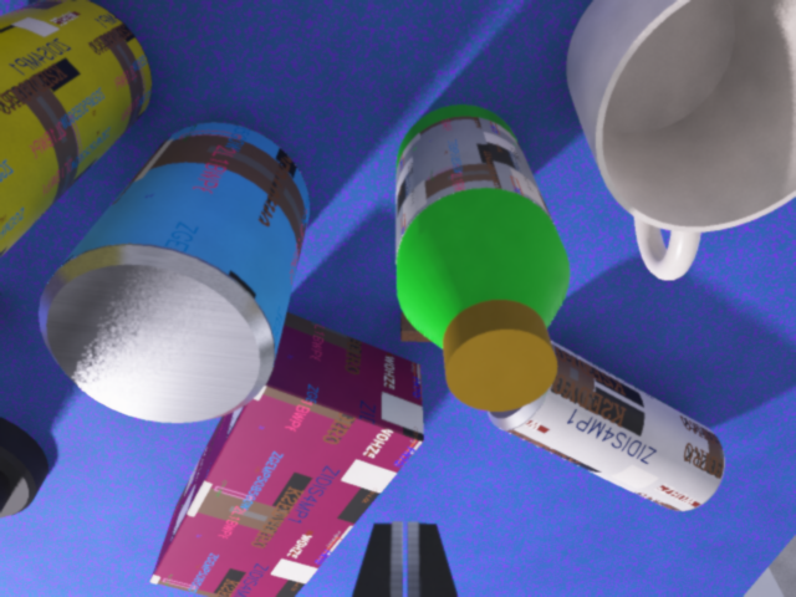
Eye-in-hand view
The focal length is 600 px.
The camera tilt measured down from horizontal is 54 degrees.
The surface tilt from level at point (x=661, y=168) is 84 degrees.
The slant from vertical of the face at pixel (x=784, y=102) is 6 degrees.
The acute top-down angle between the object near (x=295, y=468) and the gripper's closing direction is 62 degrees.
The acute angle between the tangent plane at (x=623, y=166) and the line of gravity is 6 degrees.
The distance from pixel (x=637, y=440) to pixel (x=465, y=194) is 190 mm.
